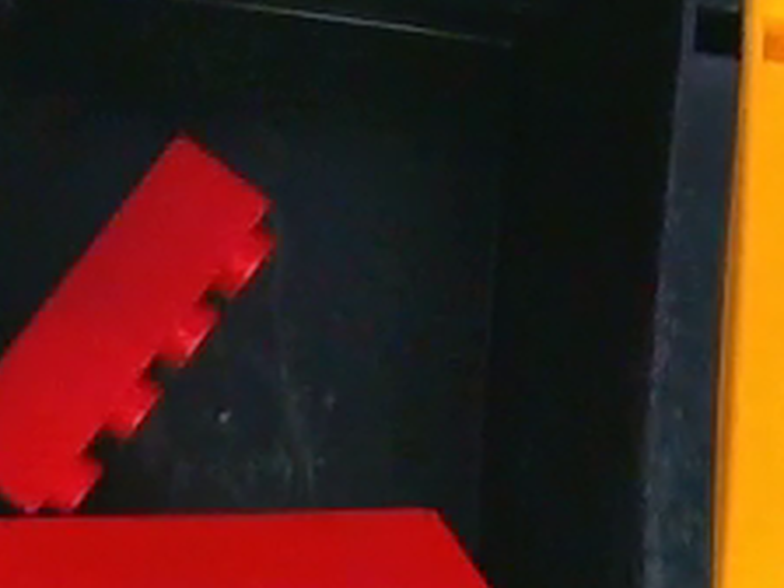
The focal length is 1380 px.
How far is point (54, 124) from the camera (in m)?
0.258
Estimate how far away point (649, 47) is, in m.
0.202
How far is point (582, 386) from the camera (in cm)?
20.9
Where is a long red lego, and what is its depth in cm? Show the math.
Position in the image: (187, 239)
Endpoints: (57, 288), (151, 360)
Size in the image = sqrt((151 - 57)^2 + (360 - 288)^2) = 118 px
Real size ≈ 1.9 cm
Depth = focal length * real size / size in the image = 1380 * 1.9 / 118 = 22.2 cm
